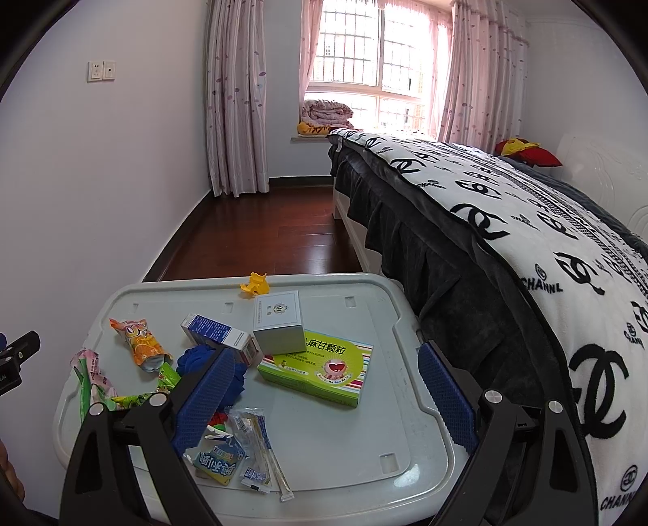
depth to pixel (405, 84) - 199.2 cm.
depth to pixel (281, 444) - 25.1 cm.
depth to pixel (316, 145) - 185.3 cm.
depth to pixel (412, 284) - 46.1 cm.
depth to pixel (149, 125) - 77.1 cm.
